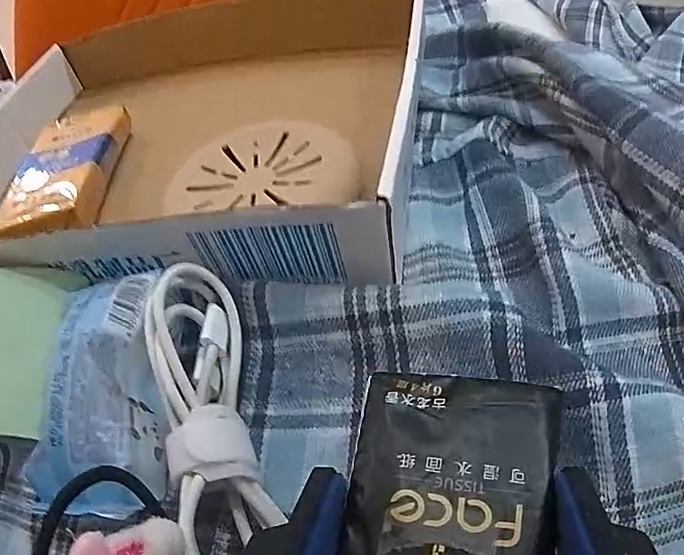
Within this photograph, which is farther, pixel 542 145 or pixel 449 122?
pixel 449 122

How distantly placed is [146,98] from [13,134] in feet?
0.281

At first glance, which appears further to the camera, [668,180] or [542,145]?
[542,145]

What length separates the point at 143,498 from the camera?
0.130 m

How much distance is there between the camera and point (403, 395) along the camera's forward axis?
126 mm

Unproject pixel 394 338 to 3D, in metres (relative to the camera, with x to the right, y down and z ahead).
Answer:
(0.015, 0.018, 0.163)

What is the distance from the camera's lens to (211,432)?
0.447ft

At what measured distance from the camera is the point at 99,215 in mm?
243

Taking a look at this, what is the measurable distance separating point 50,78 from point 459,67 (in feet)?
0.832

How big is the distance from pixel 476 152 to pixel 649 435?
0.432ft

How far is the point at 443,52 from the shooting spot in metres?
0.281

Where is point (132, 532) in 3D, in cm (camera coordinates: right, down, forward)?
(-4.8, 5.3, 10.6)

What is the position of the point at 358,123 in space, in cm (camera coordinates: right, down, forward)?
(0.6, -7.1, 25.2)

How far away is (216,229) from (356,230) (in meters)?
0.044

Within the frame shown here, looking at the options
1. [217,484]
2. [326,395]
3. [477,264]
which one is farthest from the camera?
[477,264]

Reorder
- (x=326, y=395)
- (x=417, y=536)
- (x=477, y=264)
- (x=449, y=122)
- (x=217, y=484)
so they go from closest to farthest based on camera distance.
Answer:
(x=417, y=536) < (x=217, y=484) < (x=326, y=395) < (x=477, y=264) < (x=449, y=122)

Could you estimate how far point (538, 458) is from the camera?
0.111 meters

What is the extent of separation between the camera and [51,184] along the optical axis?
0.773 ft

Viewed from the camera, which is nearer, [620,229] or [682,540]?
[682,540]

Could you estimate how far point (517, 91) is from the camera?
0.780 ft

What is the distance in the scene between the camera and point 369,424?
0.122m

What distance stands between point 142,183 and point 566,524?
0.755 feet

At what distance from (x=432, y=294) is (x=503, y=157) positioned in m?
0.078
